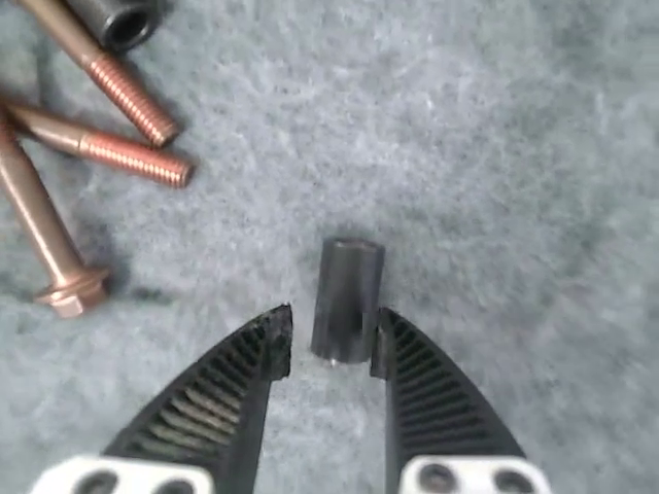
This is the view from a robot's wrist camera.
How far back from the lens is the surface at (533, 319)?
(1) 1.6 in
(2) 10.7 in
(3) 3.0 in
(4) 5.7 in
(4)
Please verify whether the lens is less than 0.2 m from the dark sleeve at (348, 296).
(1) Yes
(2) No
(1)
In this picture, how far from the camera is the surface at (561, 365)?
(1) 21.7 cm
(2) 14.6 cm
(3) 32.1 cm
(2)
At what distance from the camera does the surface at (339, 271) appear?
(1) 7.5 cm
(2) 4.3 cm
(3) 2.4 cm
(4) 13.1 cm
(4)
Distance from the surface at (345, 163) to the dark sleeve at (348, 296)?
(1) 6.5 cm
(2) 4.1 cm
(2)
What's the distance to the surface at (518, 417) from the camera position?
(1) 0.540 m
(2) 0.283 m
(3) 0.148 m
(3)
